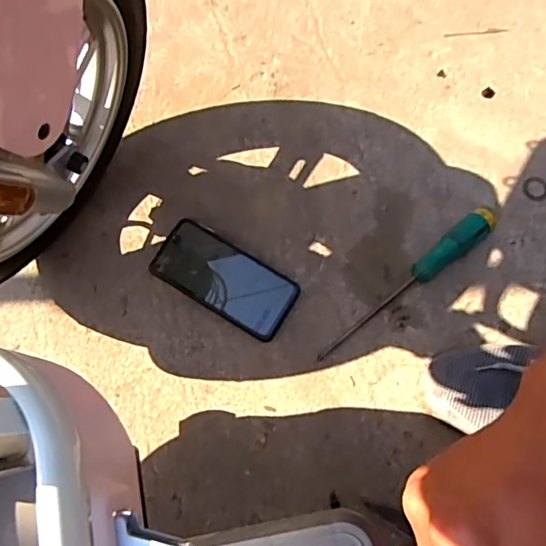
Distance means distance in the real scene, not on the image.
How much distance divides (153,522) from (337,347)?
27.0 cm

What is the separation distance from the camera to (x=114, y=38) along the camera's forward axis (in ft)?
1.651

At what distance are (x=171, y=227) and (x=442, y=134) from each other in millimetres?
359

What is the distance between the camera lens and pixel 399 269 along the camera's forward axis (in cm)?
62.6

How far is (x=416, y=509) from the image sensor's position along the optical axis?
26.0 centimetres

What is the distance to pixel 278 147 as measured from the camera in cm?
67.2

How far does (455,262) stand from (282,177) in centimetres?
23.0

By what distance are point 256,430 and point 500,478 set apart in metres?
0.343

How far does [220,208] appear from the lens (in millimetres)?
638

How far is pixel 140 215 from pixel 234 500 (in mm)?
347

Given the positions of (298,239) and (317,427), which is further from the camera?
(298,239)

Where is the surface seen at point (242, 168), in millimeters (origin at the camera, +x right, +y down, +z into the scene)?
(-39, -130, 661)

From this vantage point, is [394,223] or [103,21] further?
[394,223]

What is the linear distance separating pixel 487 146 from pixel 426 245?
0.518 ft

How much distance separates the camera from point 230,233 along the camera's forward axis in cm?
62.6

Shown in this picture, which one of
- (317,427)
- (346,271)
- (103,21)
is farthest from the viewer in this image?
(346,271)

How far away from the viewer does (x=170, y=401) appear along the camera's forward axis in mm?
564

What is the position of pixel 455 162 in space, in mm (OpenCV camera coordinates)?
(225, -135, 672)

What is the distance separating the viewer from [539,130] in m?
0.691

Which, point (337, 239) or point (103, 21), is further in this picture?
point (337, 239)

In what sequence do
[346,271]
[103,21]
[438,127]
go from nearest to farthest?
[103,21] → [346,271] → [438,127]

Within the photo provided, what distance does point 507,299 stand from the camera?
613 millimetres

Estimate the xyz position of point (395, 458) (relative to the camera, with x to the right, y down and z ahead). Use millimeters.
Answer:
(128, 194, 546)
